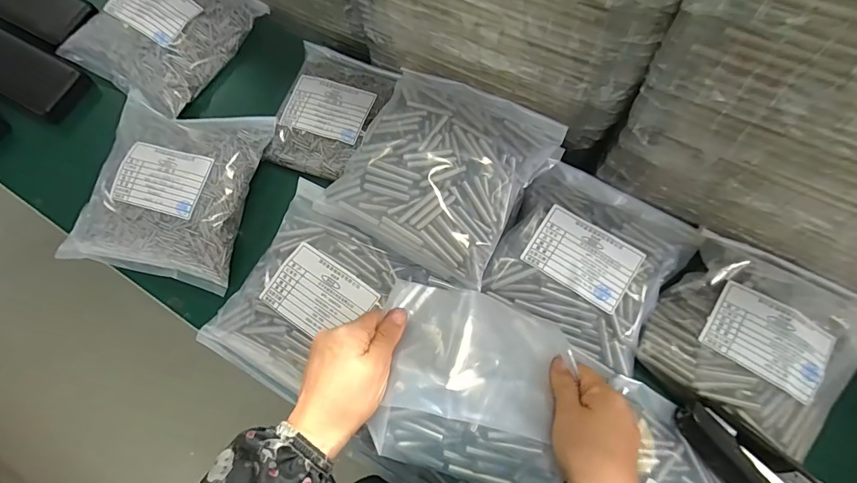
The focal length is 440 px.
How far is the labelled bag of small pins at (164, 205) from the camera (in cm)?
46.9
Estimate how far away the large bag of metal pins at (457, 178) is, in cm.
44.1
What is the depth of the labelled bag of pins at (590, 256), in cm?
43.6
